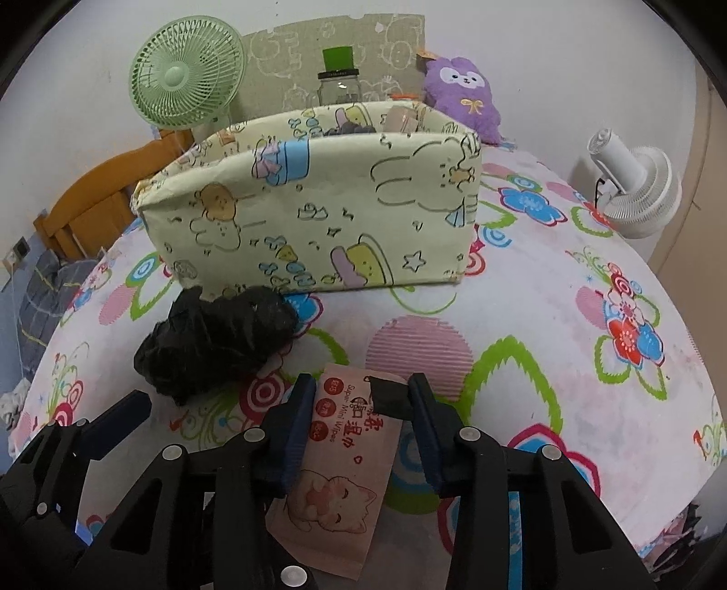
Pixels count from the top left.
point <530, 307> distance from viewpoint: 159 millimeters
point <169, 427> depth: 124 millimeters
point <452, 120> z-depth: 134 millimeters
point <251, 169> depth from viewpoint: 110 millimeters
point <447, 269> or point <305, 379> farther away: Point <447, 269>
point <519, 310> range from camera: 158 millimeters
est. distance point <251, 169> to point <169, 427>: 147 millimeters
